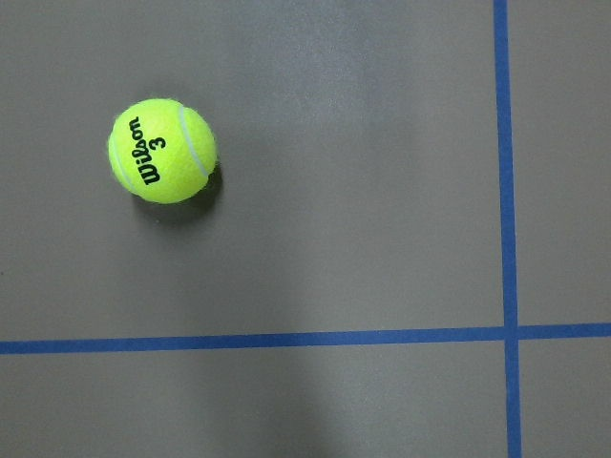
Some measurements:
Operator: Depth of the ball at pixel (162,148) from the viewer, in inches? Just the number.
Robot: 11
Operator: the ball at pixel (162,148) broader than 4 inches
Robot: No.
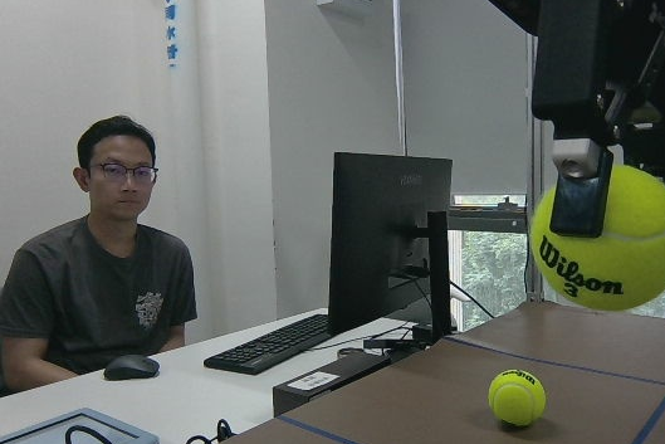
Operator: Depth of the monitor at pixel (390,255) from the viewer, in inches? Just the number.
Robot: 46
